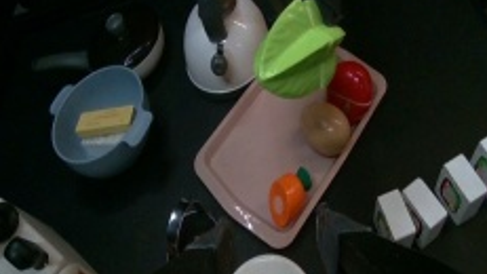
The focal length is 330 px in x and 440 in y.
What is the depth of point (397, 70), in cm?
42.6
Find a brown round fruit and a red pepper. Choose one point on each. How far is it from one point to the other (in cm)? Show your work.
Brown round fruit: at (329, 127), depth ≈ 34.3 cm
Red pepper: at (355, 83), depth ≈ 35.7 cm
Difference across the image ≈ 4.8 cm
Depth difference = 35.7 − 34.3 = 1.4 cm
Straight-line distance = √(difference across the image² + depth difference²) = √(4.8² + 1.4²) = 5.0 cm
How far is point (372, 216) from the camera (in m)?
0.346
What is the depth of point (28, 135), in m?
0.426
